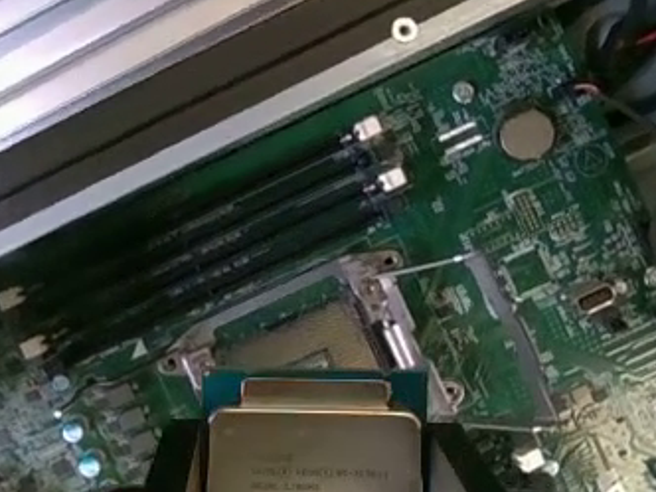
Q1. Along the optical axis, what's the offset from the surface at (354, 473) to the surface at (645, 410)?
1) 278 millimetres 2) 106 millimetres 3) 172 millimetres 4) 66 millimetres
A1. 3) 172 millimetres

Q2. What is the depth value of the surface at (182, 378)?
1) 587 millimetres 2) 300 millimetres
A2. 2) 300 millimetres

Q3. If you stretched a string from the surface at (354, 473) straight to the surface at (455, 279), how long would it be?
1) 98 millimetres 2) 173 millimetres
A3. 2) 173 millimetres

